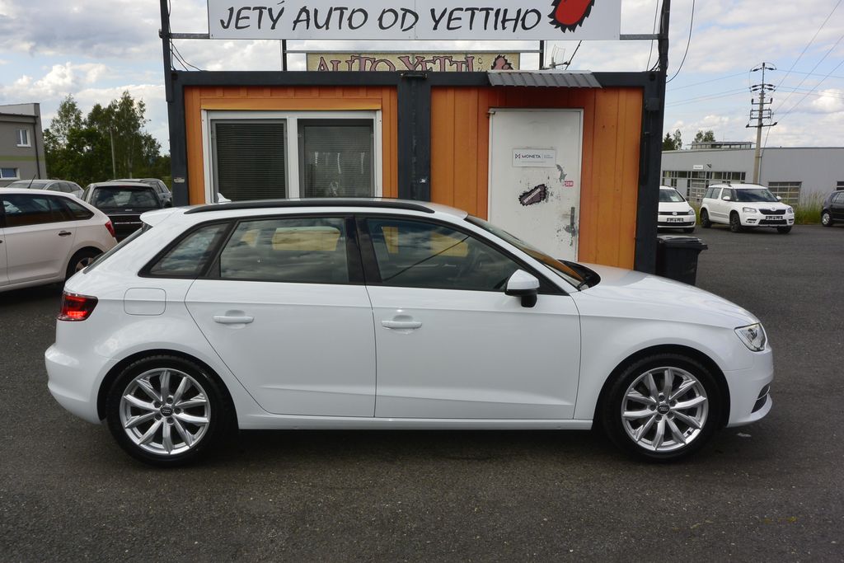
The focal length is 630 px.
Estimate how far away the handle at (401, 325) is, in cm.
327.3
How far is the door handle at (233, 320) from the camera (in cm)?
324.2
